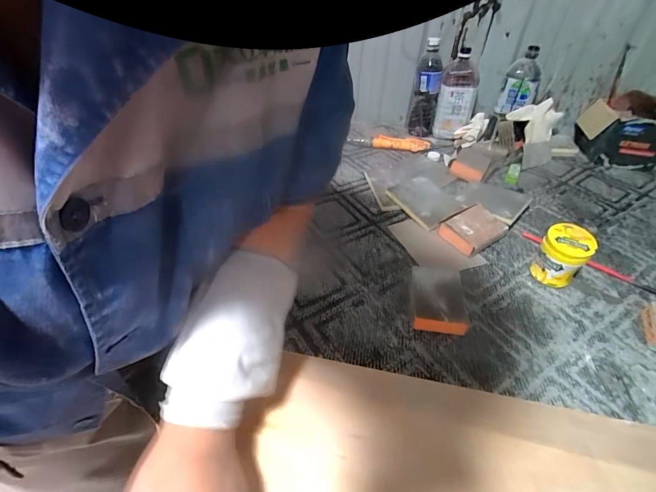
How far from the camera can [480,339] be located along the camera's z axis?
1.503 feet

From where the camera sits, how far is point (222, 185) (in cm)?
21.8

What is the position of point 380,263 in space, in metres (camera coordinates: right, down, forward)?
(0.085, 0.028, 0.557)

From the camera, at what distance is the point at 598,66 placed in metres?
0.840

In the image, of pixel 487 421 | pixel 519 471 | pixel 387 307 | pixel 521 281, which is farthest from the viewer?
pixel 521 281

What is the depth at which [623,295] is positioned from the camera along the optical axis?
531 mm

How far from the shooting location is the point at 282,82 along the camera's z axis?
0.216 m

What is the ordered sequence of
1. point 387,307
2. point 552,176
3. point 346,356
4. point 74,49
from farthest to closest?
point 552,176
point 387,307
point 346,356
point 74,49

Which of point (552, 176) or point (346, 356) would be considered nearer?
point (346, 356)

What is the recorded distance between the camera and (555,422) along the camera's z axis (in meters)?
0.371

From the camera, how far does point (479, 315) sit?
1.609ft

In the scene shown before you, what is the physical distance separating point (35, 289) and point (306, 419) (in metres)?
0.271

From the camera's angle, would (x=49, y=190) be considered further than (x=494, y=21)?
No

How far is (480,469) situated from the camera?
1.070ft

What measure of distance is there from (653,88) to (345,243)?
914 millimetres

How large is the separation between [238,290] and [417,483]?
24.4 cm

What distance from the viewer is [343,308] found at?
486mm

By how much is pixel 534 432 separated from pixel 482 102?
828 mm

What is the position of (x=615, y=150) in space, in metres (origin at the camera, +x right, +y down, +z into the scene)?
(0.693, -0.230, 0.827)

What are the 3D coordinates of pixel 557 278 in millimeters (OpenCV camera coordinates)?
(351, 50, 525)

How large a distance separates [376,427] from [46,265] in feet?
1.036

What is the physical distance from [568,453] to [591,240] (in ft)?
1.010

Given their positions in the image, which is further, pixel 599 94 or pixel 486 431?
pixel 599 94
